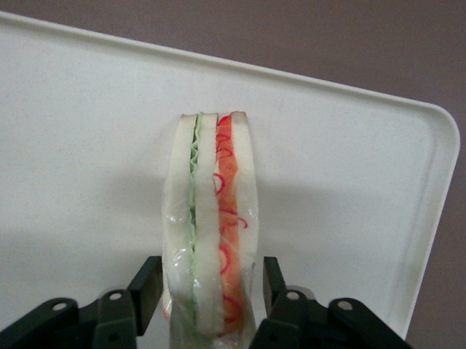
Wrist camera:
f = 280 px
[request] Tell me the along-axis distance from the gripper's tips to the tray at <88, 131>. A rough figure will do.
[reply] approximately 44 millimeters
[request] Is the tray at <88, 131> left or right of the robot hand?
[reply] left
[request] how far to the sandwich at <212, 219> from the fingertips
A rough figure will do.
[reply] approximately 39 millimeters
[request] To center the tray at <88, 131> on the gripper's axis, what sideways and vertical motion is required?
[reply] 89 millimeters to the left / 79 millimeters up
